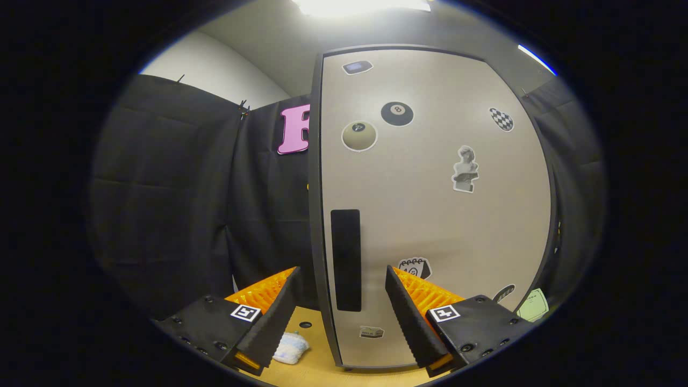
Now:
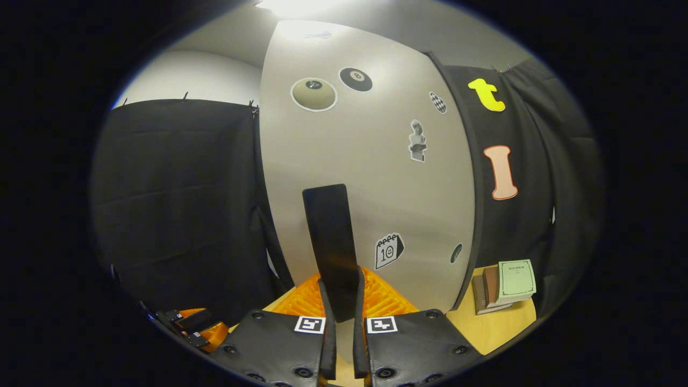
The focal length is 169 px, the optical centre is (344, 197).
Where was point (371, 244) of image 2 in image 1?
hidden
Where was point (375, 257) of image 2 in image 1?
hidden
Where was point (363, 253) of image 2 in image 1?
hidden
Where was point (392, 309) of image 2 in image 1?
on the gripper
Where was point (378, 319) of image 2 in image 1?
on the gripper
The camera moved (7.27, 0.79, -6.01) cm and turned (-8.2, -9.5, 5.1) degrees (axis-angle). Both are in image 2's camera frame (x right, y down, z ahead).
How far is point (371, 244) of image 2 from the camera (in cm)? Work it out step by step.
In image 1: hidden, so can't triangulate
Depth ≈ 17.3 cm
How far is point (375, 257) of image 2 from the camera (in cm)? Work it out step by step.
In image 1: hidden, so can't triangulate
Depth ≈ 17.5 cm
